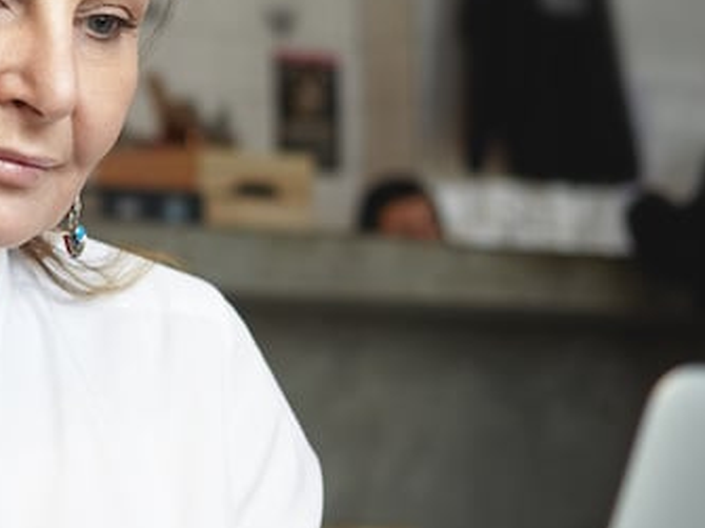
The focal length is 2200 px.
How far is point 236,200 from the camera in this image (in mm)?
3949

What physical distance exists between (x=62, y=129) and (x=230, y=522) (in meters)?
0.33

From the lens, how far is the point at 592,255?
386 cm

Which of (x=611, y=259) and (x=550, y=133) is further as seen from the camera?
(x=550, y=133)

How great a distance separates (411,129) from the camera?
20.2 ft

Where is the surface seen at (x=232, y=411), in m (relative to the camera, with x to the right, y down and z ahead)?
(-0.08, 0.10, 1.43)

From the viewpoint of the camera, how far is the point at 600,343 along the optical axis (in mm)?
4185

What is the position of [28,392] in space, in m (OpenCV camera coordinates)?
(-0.20, 0.08, 1.33)

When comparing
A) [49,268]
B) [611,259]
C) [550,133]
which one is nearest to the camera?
[49,268]

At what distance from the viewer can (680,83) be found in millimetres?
6858

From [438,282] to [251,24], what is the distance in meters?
2.57

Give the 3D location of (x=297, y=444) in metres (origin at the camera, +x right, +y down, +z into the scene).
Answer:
(-0.04, 0.12, 1.47)

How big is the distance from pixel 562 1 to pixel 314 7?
26.6 inches

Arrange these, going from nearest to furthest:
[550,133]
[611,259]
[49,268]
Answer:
1. [49,268]
2. [611,259]
3. [550,133]

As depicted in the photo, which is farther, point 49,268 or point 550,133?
point 550,133

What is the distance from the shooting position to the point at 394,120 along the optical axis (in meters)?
6.19

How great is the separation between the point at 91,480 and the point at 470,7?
16.3 ft

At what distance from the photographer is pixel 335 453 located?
12.5ft

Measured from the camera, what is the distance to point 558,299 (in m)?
3.79

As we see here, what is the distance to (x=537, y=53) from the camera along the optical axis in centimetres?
614

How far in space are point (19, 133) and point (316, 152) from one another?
196 inches

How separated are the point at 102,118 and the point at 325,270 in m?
2.29
